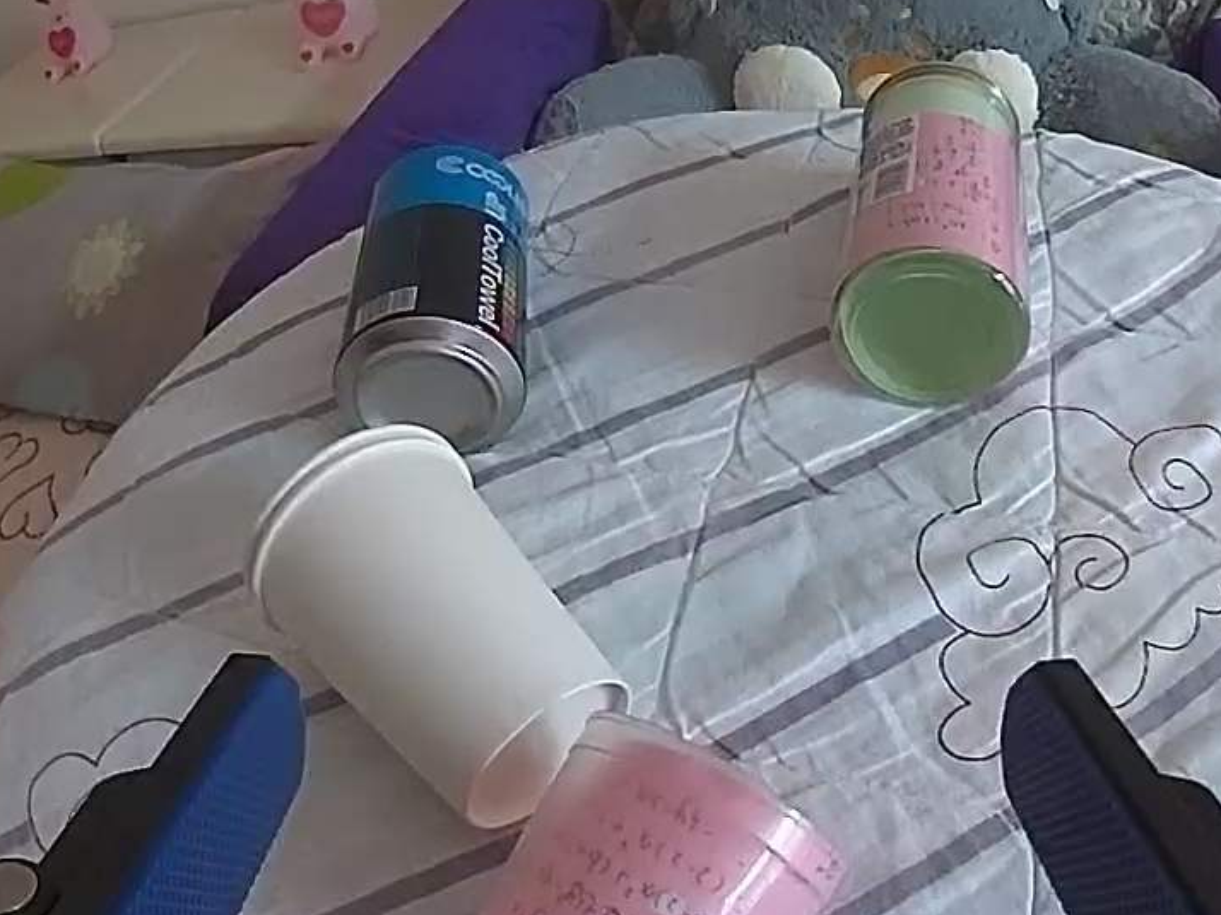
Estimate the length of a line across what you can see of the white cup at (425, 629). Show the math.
Actual span ≈ 6.1 cm
Edges: (349, 704), (513, 544)
Span in the image = √((513 - 349)² + (704 - 544)²) = 229 px
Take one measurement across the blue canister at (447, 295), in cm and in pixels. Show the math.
Actual span ≈ 6.1 cm
Edges: (354, 277), (524, 310)
Span in the image = √((524 - 354)² + (310 - 277)²) = 173 px
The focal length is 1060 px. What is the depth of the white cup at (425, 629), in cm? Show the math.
Depth = focal length × actual span / span in the image = 1060 × 6.1 / 229 = 28.2 cm
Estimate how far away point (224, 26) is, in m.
1.464
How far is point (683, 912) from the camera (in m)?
0.196
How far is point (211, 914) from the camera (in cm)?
8.6
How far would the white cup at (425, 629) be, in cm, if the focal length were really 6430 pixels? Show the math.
Depth = focal length × actual span / span in the image = 6430 × 6.1 / 229 = 171.3 cm
